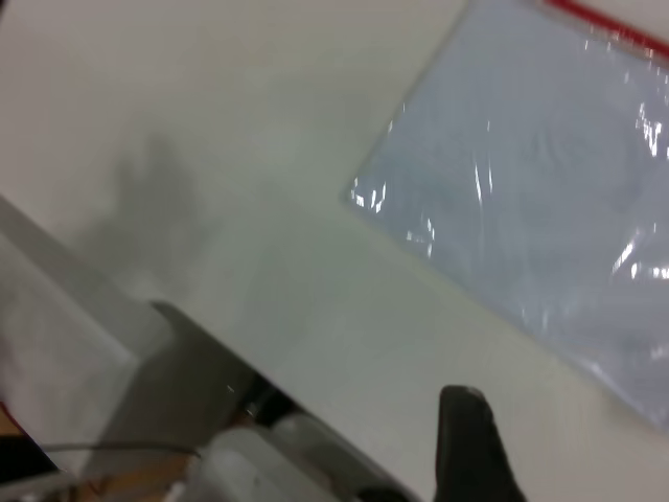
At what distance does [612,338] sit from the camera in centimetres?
46.7

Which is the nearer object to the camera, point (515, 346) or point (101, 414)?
point (515, 346)

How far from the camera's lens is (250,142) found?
2.038 ft

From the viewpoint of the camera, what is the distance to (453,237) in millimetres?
522

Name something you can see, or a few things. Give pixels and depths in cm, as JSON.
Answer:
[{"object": "bag", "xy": [544, 199], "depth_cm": 49.3}]

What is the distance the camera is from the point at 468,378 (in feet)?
1.675

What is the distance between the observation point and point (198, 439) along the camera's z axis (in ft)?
4.825

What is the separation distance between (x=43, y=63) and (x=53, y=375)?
0.648m

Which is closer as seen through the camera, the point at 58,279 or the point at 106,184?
the point at 106,184

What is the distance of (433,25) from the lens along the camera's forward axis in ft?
1.791

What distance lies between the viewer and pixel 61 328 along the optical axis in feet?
3.908

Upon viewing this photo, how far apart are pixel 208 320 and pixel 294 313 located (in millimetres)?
95

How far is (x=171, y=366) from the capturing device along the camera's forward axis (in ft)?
3.851

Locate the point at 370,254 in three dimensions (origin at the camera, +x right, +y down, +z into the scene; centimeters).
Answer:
(3.7, -0.2, 55.6)

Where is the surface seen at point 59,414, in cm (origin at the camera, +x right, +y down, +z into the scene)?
(-49.4, 29.0, 117.6)

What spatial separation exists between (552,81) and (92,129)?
48.7cm

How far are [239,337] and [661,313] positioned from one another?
14.03 inches

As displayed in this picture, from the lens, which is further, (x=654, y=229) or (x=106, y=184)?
(x=106, y=184)
